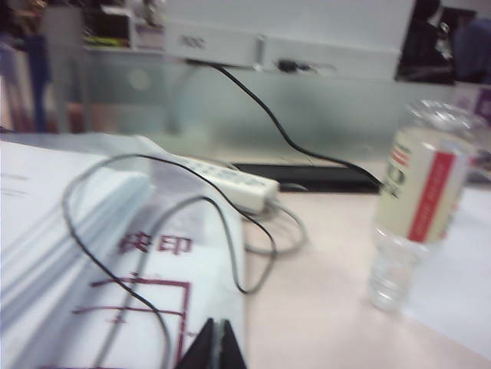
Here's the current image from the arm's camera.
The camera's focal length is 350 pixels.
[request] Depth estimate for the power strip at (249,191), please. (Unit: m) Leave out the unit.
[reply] 0.466
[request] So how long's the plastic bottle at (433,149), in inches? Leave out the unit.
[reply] 8.0
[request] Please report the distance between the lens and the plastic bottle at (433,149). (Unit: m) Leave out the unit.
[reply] 0.273
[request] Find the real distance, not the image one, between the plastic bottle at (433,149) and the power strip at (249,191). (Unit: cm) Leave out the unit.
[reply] 24.4
